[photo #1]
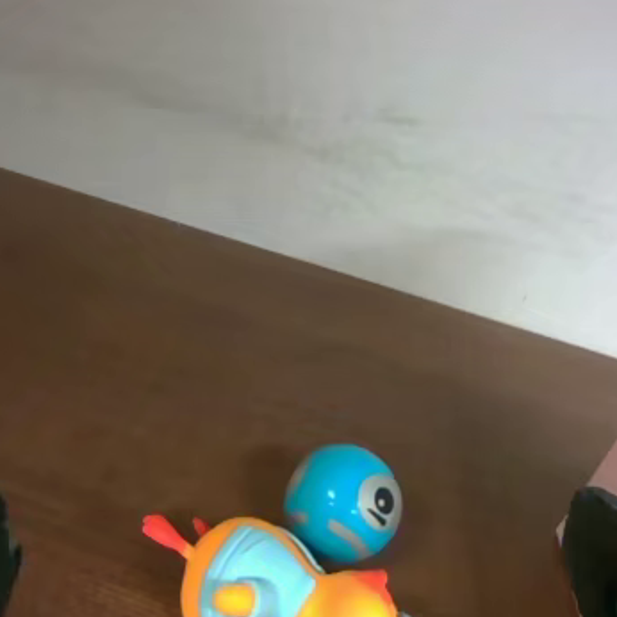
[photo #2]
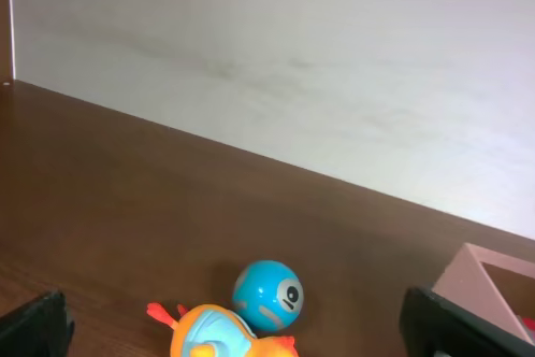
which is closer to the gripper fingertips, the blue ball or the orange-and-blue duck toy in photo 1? orange-and-blue duck toy
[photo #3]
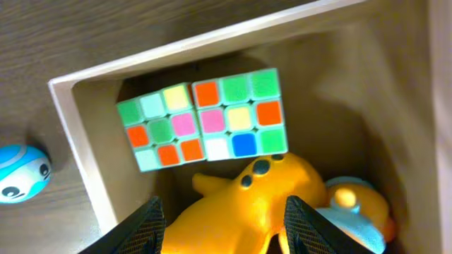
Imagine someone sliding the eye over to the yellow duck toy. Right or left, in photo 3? right
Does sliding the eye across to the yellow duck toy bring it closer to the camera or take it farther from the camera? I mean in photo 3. closer
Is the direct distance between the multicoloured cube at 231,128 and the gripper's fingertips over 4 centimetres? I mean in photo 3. Yes
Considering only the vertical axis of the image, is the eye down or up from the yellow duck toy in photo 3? up
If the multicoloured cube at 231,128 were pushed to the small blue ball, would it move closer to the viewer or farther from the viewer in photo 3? farther
